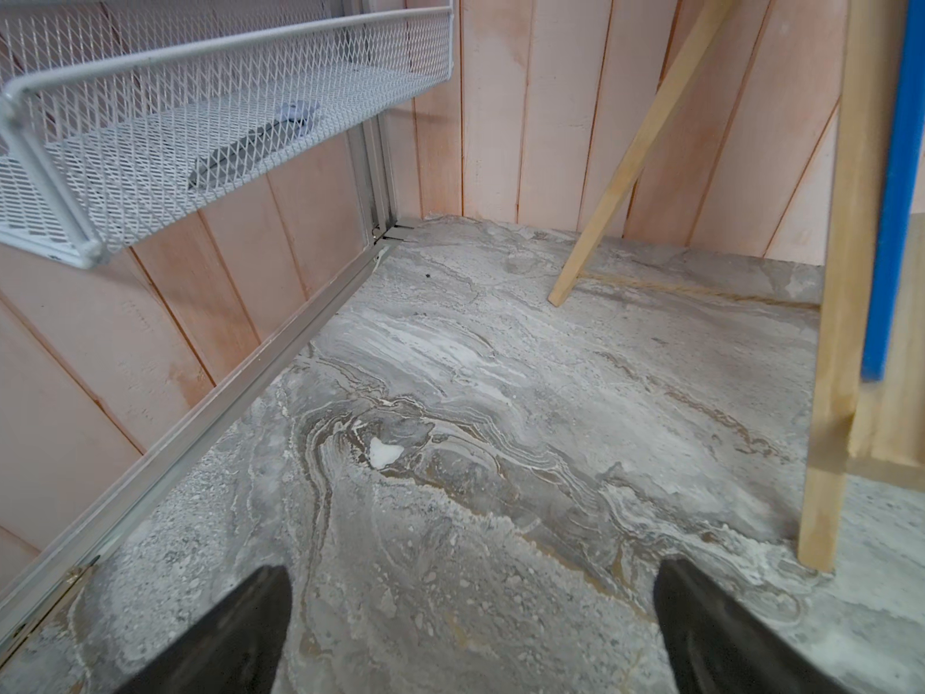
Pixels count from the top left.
The side-to-side move that centers the gripper on the wooden easel at <911, 394> is sixteen centimetres to the right.
Aiming the end effector at the wooden easel at <911, 394> requires, in the camera image, a move up.
Counting only the direction the gripper points, the wooden easel at <911, 394> is ahead of the jaw tips by six centimetres.
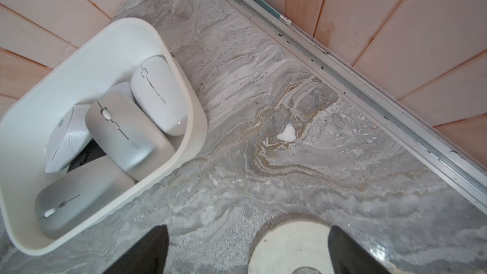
The side-to-side move that centers the gripper on the grey mouse at <123, 129> is fourteen centimetres to the left.
Aiming the end effector at the white tape roll at <290, 252> requires, in the camera image, a move down.
Counting only the direction the gripper points, the white mouse at <159, 95> is ahead of the jaw tips by fourteen centimetres.
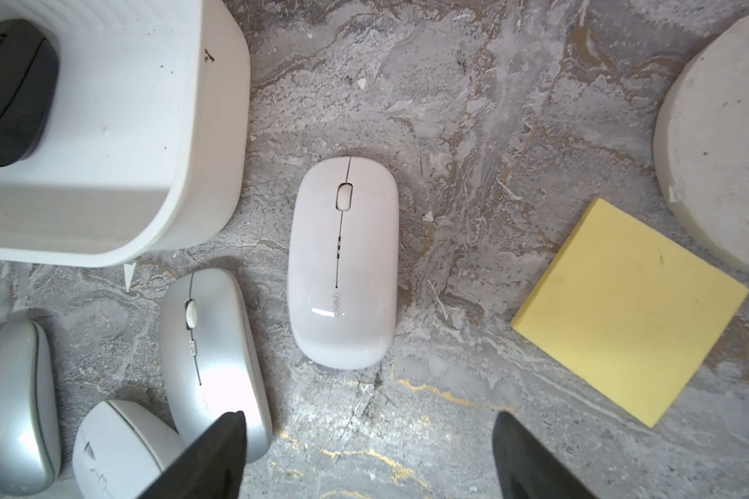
The side-to-side move that centers the gripper on the yellow notepad at <632, 311> is thirteen centimetres to the right.
Aiming the end effector at the tape roll at <731, 138> requires, in the camera image, a move up.
Counting only the direction the gripper points, the small white mouse at <121, 454> is ahead of the jaw tips by five centimetres.
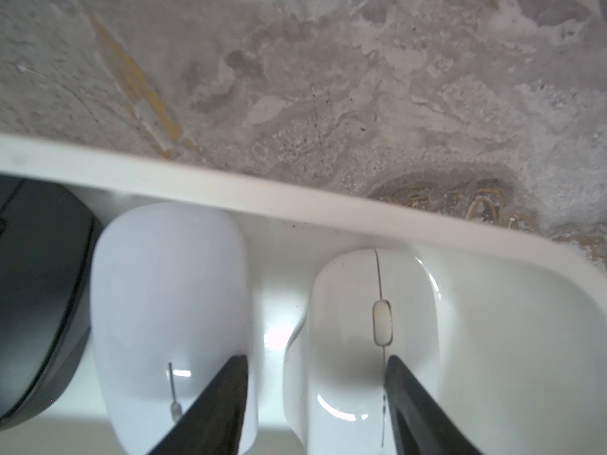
The side-to-side move that centers the gripper on the matte white mouse at <171, 283> is five centimetres to the left.
Aiming the end effector at the matte white mouse at <171, 283> requires, in the camera image, a move up.
Counting only the direction the gripper points, the glossy white mouse at <341, 307> is ahead of the jaw tips by one centimetre.
